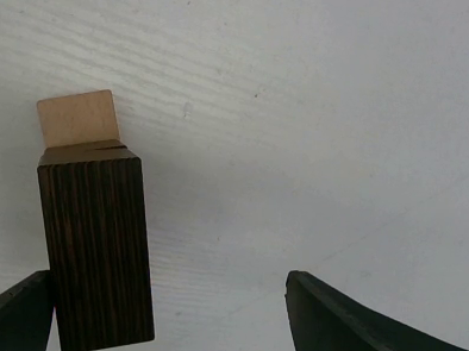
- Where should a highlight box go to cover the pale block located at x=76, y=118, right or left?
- left
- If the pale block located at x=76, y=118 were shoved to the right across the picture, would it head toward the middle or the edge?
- the middle
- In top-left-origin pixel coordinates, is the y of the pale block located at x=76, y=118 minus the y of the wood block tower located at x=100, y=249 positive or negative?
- negative
